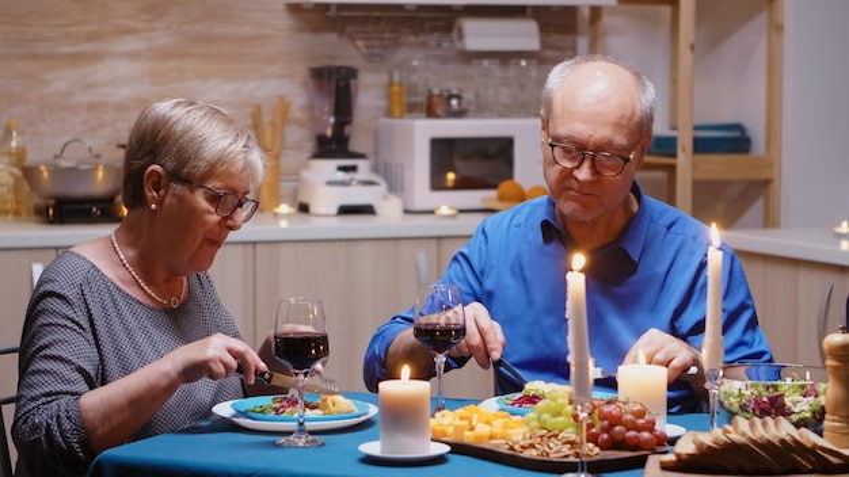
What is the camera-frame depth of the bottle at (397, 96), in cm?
457.4
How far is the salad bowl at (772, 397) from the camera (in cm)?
176.7
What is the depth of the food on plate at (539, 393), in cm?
201.8
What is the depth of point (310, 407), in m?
2.021
